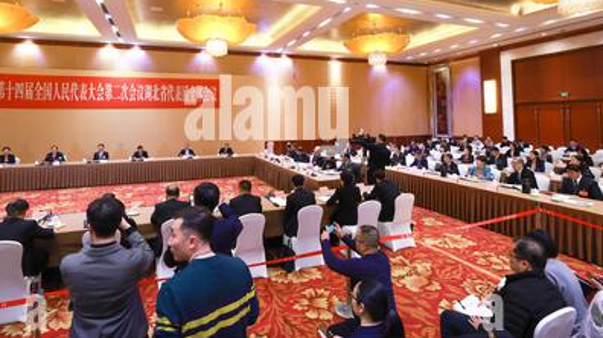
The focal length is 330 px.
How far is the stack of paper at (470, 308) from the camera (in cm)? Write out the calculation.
Endpoints: (454, 302), (492, 316)
Physical size ≈ 24.9 cm
Apparent size = √((492 − 454)² + (316 − 302)²) = 40 px
Distance from the camera = focal length × physical size ÷ apparent size = 330 × 24.9 ÷ 40 = 205.4 cm
